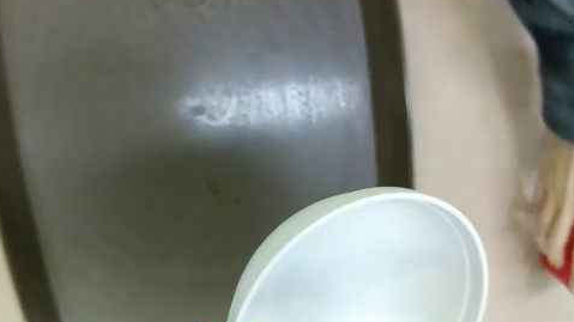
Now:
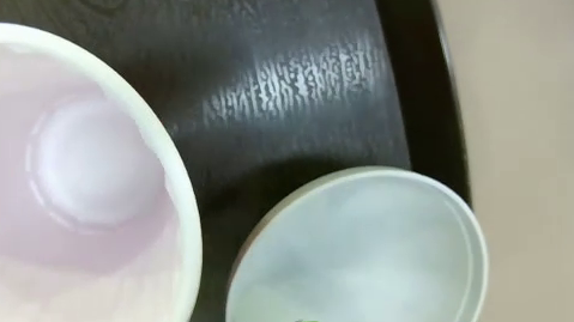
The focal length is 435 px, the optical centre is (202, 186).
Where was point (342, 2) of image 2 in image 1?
[343, 59]
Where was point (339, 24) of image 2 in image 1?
[339, 72]
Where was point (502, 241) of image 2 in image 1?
hidden
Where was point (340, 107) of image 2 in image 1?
[333, 124]
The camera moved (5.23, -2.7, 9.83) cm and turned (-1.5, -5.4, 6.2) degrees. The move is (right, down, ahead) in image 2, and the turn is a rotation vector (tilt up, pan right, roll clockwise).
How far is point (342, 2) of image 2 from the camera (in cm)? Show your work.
Same point in image 1: (343, 59)
Lens distortion: too large to triangulate
Depth by eye: about 17.2 cm
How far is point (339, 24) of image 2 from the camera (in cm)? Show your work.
Same point in image 1: (339, 72)
Lens distortion: too large to triangulate
Depth by eye: about 17.5 cm
